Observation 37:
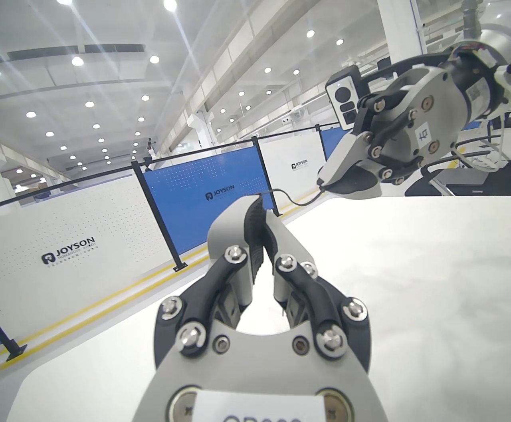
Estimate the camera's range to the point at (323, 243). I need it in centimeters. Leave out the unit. 48.3
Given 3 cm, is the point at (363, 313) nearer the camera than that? no
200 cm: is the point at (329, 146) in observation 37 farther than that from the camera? yes
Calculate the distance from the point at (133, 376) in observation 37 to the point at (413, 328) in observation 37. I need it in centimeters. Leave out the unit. 38.9
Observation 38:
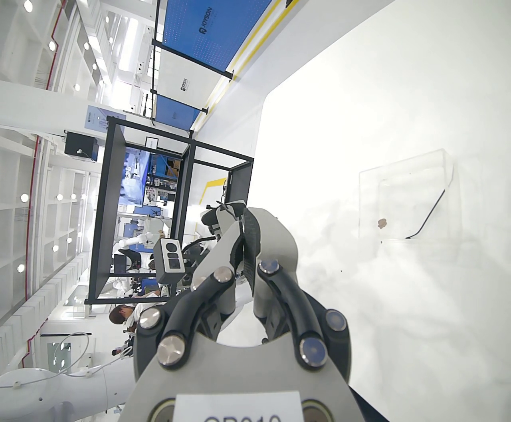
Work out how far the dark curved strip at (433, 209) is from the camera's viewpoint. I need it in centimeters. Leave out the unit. 21.1
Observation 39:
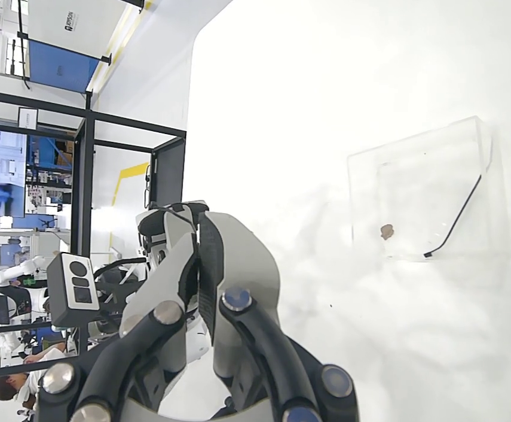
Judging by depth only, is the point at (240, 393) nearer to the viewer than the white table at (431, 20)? yes
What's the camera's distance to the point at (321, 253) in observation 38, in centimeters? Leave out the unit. 34.7
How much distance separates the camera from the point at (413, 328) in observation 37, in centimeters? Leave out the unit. 21.9
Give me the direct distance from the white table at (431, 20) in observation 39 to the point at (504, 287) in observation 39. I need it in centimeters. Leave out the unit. 22.0
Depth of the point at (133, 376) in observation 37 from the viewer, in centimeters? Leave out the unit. 26.2
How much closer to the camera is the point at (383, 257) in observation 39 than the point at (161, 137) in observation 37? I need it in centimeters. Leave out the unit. 620.6
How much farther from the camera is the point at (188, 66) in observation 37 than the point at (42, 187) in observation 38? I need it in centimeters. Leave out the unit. 71.9
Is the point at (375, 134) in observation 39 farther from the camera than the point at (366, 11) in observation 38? no
